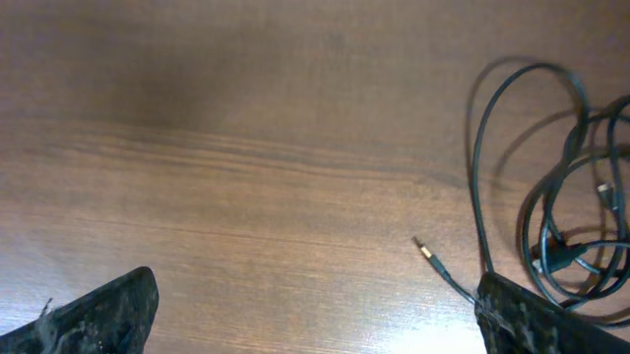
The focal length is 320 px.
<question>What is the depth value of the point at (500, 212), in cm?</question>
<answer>That's 33.5 cm.</answer>
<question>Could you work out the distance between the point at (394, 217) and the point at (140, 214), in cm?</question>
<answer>Best guess: 26.7 cm.</answer>
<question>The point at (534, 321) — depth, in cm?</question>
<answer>It's about 6.8 cm away.</answer>
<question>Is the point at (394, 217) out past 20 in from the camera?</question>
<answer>no</answer>
